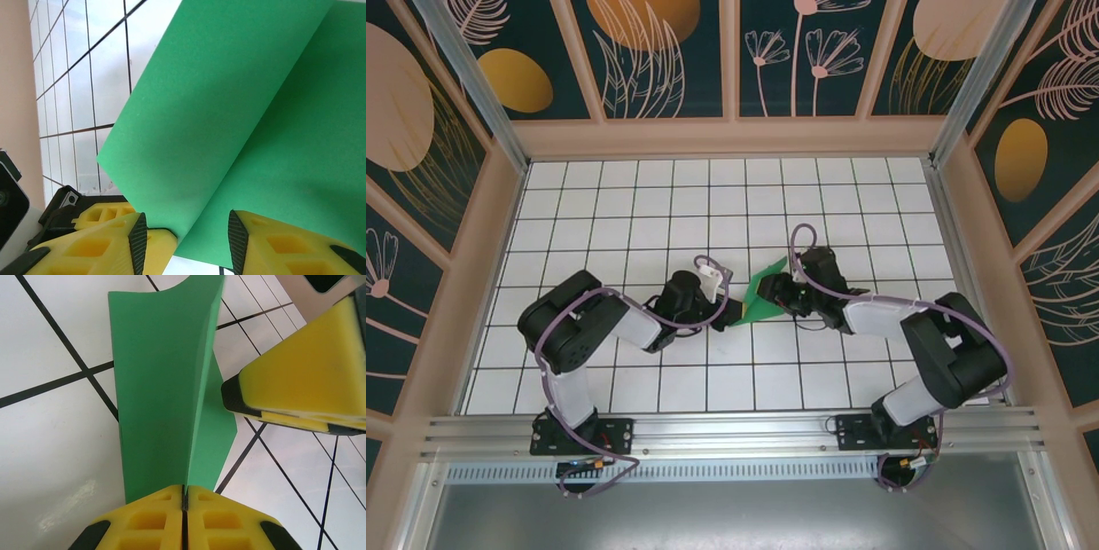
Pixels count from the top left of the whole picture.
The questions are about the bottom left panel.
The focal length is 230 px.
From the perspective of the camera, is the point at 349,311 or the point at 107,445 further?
the point at 107,445

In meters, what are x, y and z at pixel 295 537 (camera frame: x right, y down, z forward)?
(0.085, 0.093, 0.168)

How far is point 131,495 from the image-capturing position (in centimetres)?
10.7

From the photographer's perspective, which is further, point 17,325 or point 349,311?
point 17,325

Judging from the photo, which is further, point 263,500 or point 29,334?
point 263,500

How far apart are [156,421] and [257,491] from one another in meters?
0.092

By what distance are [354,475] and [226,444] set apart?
0.239 meters

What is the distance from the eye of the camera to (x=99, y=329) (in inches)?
5.34

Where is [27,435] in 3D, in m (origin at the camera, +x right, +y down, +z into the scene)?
(-0.063, 0.009, 0.092)

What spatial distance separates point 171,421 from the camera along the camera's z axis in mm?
135

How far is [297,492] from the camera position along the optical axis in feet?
0.636

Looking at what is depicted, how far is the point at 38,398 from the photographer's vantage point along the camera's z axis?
0.100m

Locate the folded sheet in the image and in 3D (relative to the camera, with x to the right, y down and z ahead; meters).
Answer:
(163,383), at (-0.012, -0.019, 0.143)

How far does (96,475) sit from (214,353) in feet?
0.477

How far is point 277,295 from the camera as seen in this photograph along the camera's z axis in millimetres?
416

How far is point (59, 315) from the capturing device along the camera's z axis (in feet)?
0.403

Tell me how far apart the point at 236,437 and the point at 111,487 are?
0.341 ft

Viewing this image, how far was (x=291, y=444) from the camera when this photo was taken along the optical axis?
8.72 inches
